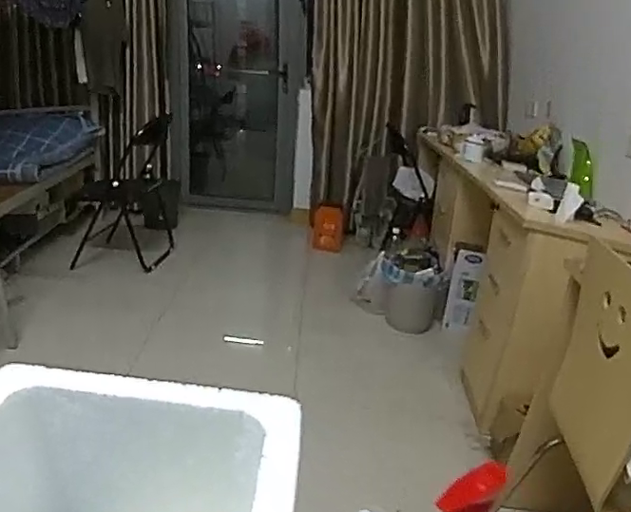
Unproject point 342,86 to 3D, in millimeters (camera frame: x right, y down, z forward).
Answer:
(209, -1025, 3455)

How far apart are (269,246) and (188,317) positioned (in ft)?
3.36

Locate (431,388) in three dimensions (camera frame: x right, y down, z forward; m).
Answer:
(0.442, 0.460, 2.098)

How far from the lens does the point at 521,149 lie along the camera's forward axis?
264.9 cm

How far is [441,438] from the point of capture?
182.1cm

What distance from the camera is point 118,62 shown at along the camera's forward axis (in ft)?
10.78

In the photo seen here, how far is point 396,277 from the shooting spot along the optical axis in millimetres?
2420

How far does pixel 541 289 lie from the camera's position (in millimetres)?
1640

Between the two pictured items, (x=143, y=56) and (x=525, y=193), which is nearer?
(x=525, y=193)

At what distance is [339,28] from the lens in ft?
11.05

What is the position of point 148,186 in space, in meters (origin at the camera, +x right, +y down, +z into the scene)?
(-0.862, -0.384, 3.012)

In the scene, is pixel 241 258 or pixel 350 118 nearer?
pixel 241 258

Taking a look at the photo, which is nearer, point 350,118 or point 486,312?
point 486,312

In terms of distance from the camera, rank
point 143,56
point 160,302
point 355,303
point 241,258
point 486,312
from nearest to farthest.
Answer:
point 486,312
point 160,302
point 355,303
point 241,258
point 143,56

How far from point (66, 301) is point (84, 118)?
1423 mm

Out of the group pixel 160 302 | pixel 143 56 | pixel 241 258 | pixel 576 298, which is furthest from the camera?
pixel 143 56

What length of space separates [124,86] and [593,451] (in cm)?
328.2

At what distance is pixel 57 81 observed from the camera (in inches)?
134.09

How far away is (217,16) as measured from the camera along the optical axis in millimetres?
3530

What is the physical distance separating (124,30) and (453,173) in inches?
83.53

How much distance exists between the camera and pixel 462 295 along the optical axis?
248.6cm

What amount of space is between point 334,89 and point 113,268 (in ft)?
5.61

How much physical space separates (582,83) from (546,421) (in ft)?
5.64
